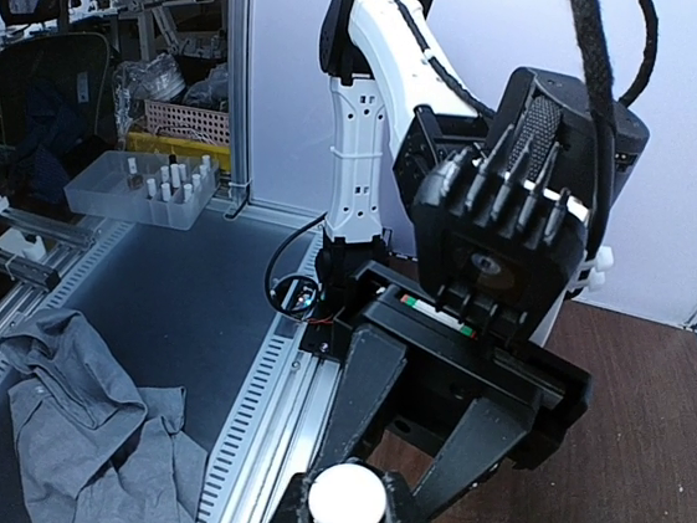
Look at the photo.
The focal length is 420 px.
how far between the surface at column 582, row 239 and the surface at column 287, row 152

69.4 cm

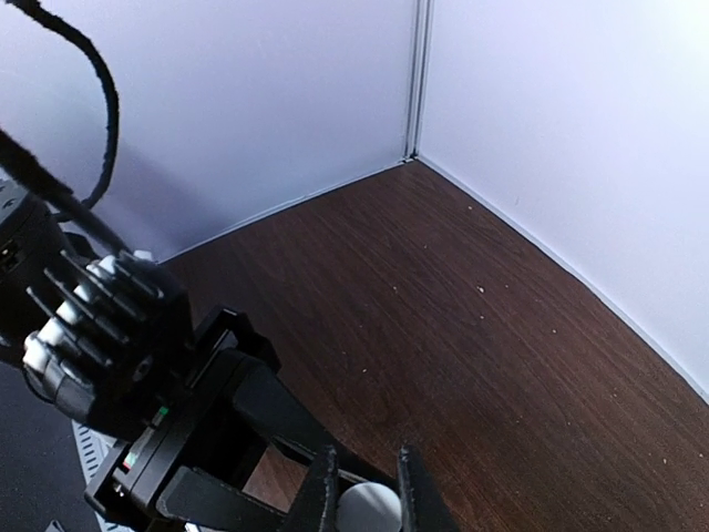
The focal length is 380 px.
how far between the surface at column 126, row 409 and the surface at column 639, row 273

69.7 cm

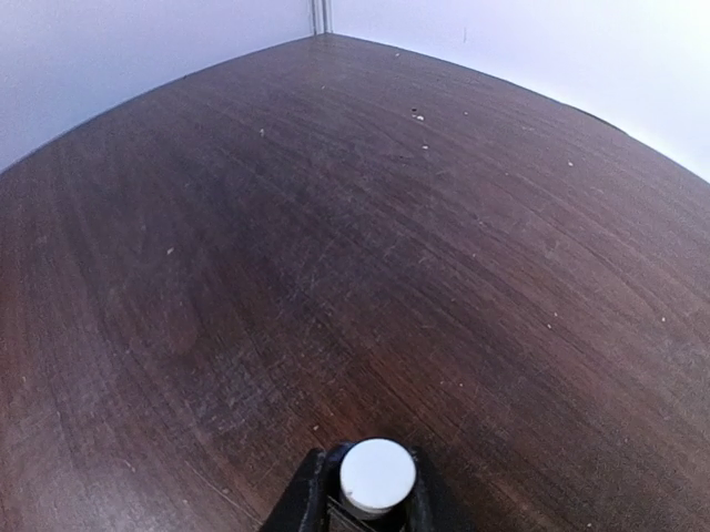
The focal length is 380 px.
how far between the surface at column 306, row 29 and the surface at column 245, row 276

60.8 cm

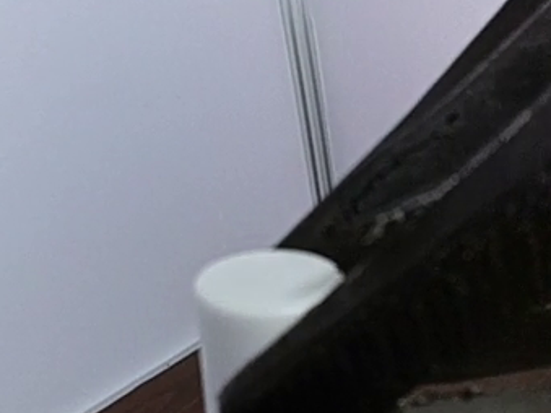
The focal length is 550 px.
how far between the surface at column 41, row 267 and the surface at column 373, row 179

59.5 cm

